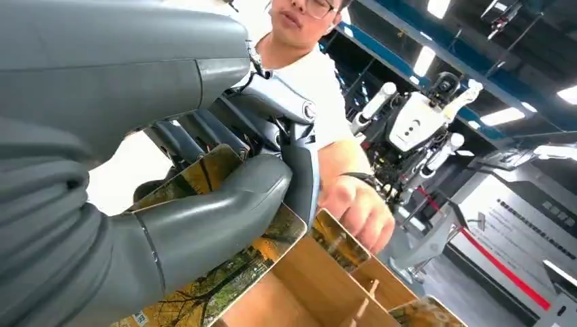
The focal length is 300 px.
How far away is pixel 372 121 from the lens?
2.118m

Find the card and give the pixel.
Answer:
(224, 272)
